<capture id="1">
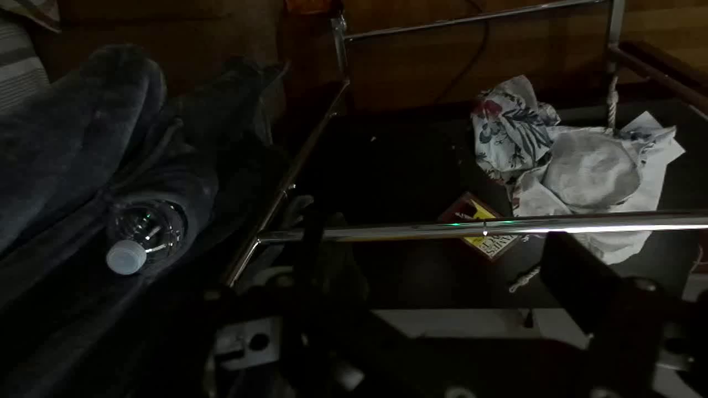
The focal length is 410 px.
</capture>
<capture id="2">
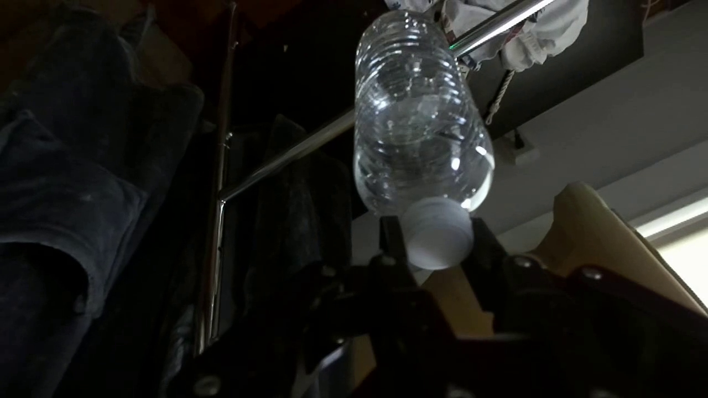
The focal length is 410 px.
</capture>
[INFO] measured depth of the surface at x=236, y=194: 21.3 in
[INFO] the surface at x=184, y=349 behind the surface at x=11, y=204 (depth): 2.3 in
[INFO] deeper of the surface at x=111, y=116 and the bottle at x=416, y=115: the surface at x=111, y=116
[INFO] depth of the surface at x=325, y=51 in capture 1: 50.2 in
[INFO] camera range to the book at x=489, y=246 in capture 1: 38.3 in
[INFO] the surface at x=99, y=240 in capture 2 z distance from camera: 13.8 in
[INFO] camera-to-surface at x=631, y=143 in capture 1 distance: 30.1 in
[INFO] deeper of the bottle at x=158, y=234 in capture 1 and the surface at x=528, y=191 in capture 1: the surface at x=528, y=191 in capture 1
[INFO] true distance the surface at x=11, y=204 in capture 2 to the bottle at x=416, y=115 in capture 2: 14.1 in
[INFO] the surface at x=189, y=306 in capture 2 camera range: 17.2 in
